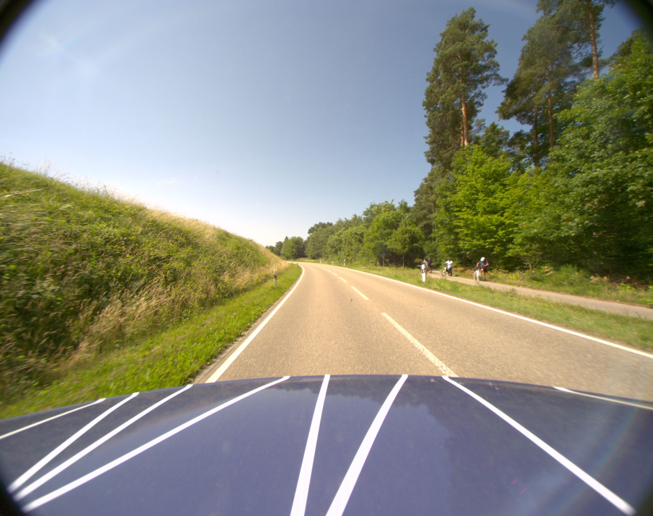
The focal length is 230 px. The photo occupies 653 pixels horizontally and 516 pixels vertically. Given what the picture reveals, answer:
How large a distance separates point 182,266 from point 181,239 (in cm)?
377

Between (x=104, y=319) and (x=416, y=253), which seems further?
(x=416, y=253)

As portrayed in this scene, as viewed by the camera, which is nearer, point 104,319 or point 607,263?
point 104,319

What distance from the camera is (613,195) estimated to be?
850cm

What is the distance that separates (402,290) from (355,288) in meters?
2.38

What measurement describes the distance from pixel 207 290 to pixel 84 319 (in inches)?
152

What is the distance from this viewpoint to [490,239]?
57.6ft

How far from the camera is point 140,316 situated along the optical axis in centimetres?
476

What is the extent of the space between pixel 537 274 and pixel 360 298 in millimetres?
12302

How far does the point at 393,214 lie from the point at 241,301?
105ft

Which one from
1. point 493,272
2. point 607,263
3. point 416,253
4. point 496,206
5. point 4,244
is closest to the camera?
point 4,244

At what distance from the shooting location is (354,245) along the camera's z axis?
158ft

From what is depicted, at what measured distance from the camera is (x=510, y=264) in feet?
59.2

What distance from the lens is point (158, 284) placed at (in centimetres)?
673

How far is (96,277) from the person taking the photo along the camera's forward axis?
5567 millimetres

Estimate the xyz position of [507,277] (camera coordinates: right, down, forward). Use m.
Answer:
(13.20, 1.25, 16.81)

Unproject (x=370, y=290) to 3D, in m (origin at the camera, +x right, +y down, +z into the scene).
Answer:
(2.11, 1.48, 11.19)

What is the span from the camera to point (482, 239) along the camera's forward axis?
59.4 feet

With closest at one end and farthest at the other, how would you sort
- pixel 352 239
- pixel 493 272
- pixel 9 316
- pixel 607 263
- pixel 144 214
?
pixel 9 316
pixel 144 214
pixel 607 263
pixel 493 272
pixel 352 239

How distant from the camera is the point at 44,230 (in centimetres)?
536

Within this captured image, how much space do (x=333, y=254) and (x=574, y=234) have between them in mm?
55503

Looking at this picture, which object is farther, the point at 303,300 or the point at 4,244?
the point at 303,300

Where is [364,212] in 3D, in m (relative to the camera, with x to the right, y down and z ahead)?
(11.07, -14.62, 69.08)
